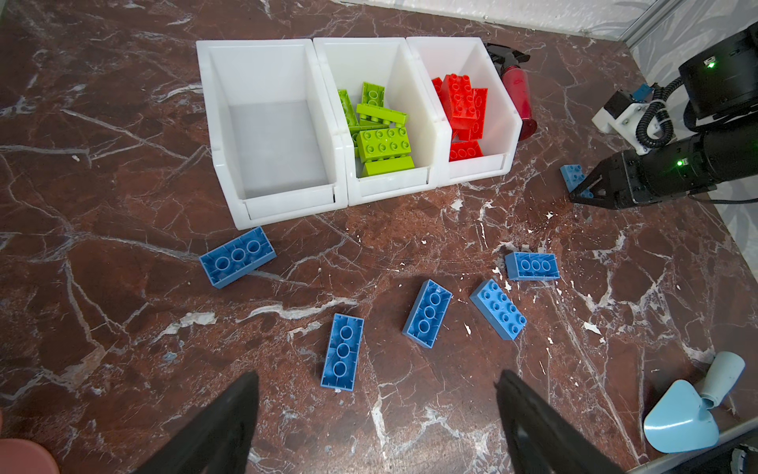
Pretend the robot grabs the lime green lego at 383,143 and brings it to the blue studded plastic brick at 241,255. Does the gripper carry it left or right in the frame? Left
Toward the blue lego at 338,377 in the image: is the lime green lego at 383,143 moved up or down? Down
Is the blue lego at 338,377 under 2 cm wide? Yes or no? No
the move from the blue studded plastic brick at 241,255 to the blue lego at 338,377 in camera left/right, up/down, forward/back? 10.6 cm to the right, 11.3 cm down and 1.6 cm back
